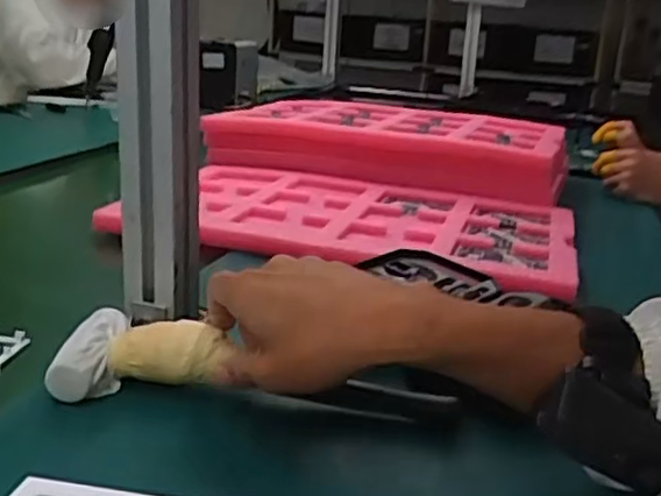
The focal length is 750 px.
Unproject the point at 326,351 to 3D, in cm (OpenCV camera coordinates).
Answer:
(-0.2, 5.1, 37.2)

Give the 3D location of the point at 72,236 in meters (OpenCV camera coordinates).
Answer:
(-0.323, -0.014, 0.952)

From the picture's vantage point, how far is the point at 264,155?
1.045 metres

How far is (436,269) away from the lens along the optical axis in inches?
26.19

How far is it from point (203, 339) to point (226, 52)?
1.278 meters

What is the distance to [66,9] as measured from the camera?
1.634 metres

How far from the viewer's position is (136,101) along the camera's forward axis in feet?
1.553

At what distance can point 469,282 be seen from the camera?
646 millimetres

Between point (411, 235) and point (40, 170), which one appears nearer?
point (411, 235)

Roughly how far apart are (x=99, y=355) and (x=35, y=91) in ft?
4.702

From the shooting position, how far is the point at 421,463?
42.8 centimetres

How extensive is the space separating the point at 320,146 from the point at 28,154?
2.434ft

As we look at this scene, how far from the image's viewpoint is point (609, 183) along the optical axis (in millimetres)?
1130

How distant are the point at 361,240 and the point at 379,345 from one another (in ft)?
1.341

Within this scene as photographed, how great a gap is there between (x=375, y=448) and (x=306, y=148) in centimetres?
64.9

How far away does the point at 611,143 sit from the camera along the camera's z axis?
150.2 cm

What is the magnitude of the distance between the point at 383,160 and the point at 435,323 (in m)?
0.645

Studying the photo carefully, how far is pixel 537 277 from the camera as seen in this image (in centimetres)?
68.2

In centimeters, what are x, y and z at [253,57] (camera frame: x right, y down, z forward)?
(-17.5, -43.2, 171.5)

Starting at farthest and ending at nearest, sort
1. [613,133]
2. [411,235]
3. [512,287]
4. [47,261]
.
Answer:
[613,133] > [47,261] > [411,235] > [512,287]

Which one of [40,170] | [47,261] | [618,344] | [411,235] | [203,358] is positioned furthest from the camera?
[40,170]

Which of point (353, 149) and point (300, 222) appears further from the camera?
point (353, 149)

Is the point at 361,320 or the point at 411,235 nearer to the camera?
the point at 361,320
